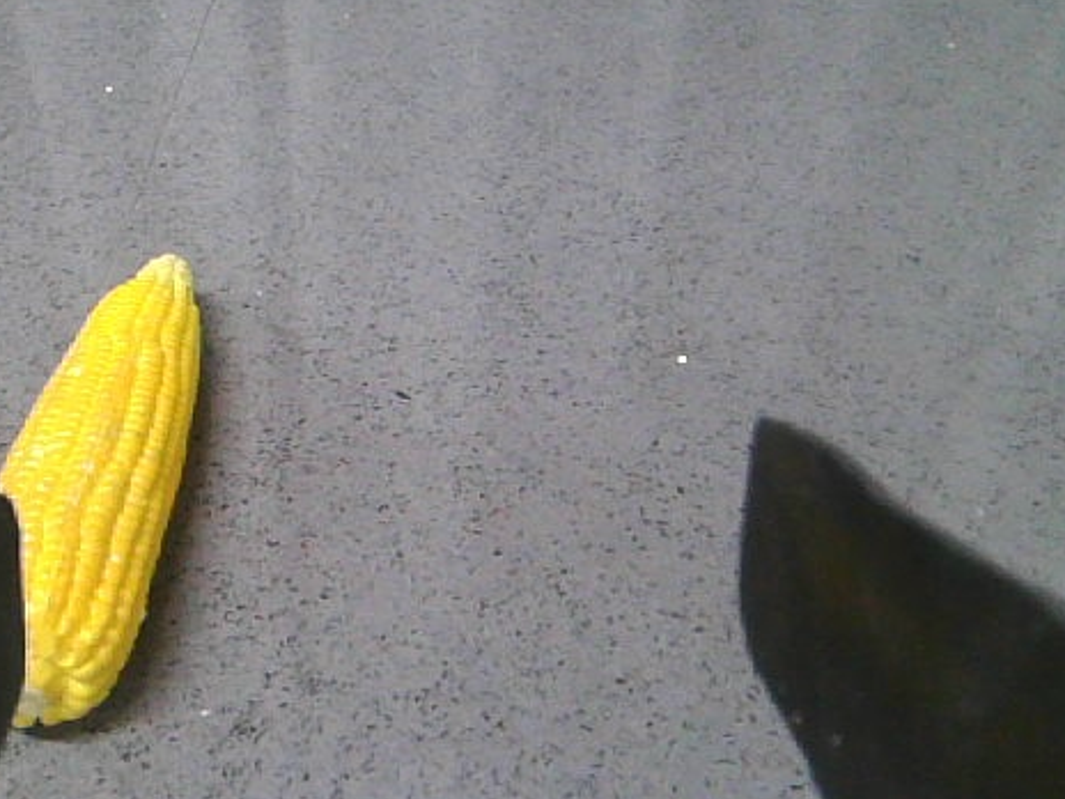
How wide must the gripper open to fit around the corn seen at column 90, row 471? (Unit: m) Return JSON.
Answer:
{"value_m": 0.05}
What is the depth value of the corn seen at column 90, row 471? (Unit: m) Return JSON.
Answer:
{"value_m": 0.32}
